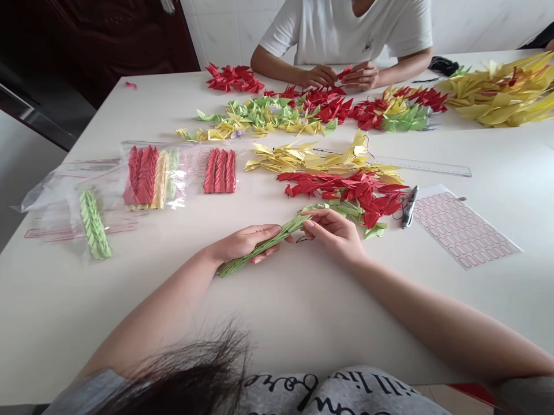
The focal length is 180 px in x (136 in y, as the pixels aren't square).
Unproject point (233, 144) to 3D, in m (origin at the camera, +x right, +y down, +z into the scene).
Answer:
(-0.118, -0.221, 0.475)

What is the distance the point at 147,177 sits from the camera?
13.39 inches

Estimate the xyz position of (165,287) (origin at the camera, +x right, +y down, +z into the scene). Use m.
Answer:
(-0.156, 0.149, 0.236)

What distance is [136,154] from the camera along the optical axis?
36.3 cm

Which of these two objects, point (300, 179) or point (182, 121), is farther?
point (182, 121)

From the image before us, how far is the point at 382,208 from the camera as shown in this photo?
0.36 metres

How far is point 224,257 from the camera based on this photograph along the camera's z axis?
0.850 ft

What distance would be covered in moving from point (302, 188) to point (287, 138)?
0.24 meters

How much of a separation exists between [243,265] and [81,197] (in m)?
0.38

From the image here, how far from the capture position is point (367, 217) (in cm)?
34.9

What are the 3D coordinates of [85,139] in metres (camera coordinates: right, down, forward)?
(-0.561, -0.267, 0.475)

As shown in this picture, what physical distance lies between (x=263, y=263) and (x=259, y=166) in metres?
0.28

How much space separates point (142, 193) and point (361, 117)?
61.8cm

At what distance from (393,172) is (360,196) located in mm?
143

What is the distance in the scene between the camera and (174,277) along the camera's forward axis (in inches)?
9.66

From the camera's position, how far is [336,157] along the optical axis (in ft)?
1.41

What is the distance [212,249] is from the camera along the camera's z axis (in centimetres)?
26.3

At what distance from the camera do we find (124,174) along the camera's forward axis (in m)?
0.34

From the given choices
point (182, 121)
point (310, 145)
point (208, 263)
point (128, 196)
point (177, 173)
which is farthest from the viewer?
point (182, 121)

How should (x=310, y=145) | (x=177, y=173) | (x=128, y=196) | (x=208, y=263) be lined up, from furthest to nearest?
1. (x=310, y=145)
2. (x=177, y=173)
3. (x=128, y=196)
4. (x=208, y=263)

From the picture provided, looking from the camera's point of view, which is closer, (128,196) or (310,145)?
(128,196)

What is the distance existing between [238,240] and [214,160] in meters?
0.29

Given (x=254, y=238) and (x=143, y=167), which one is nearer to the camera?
(x=254, y=238)
